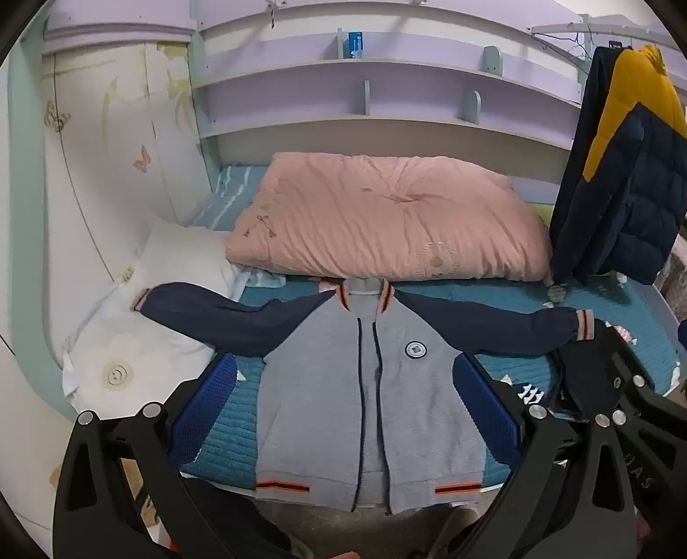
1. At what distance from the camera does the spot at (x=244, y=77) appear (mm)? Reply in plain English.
Depth: 890 millimetres.
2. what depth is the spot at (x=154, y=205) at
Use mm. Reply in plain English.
I'd estimate 810 millimetres.
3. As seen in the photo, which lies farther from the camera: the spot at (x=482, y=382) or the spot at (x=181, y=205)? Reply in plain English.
I'd go with the spot at (x=181, y=205).
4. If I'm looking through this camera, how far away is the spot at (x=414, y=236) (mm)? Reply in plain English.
Estimated at 709 millimetres.
